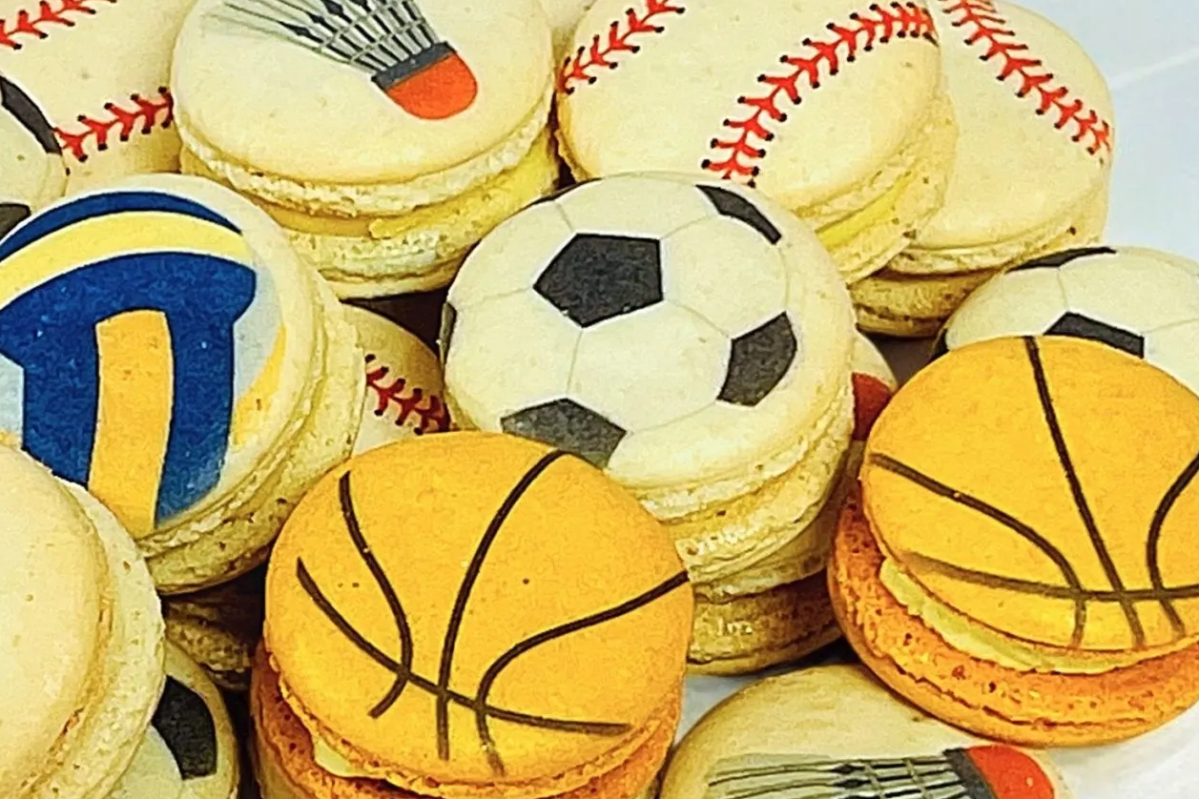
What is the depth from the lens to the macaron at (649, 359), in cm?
45.6
